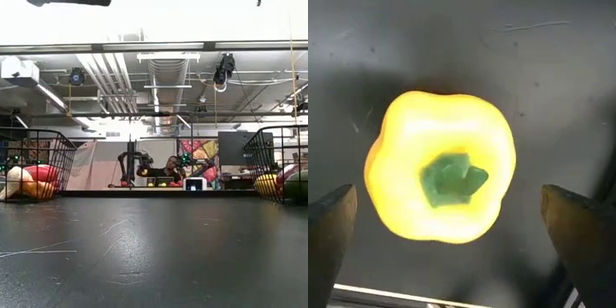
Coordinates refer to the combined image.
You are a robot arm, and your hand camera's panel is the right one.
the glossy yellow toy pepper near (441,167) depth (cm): 12.8
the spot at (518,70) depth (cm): 19.2
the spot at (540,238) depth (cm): 25.4
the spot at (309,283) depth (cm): 7.0
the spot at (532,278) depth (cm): 27.3
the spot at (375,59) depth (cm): 17.7
